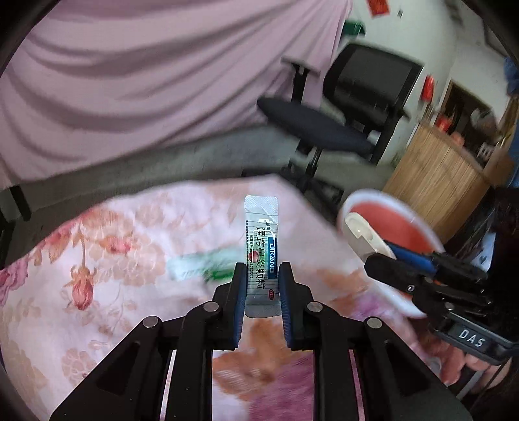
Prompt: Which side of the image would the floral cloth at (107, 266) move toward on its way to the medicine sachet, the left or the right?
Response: right

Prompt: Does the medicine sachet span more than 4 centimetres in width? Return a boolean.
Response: false

